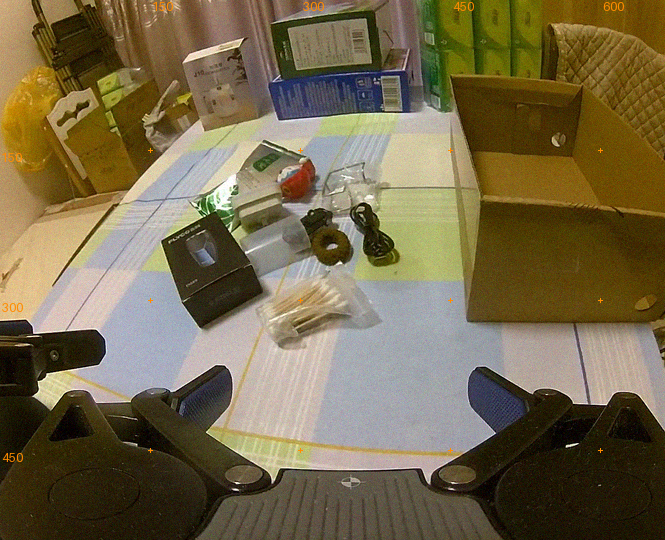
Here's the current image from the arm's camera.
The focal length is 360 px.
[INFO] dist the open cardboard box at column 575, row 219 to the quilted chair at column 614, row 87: 72.4 centimetres.
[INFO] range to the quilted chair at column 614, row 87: 58.2 centimetres.
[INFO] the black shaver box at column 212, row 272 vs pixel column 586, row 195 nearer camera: The black shaver box at column 212, row 272.
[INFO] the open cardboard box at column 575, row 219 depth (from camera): 21.3 centimetres.
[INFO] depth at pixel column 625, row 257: 22.0 centimetres.
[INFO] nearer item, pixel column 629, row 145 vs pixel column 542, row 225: Pixel column 542, row 225.
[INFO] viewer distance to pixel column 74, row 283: 47.1 centimetres.
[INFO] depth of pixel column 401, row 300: 34.8 centimetres.
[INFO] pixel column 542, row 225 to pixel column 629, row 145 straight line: 23.7 centimetres.
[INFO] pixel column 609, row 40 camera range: 52.4 centimetres.
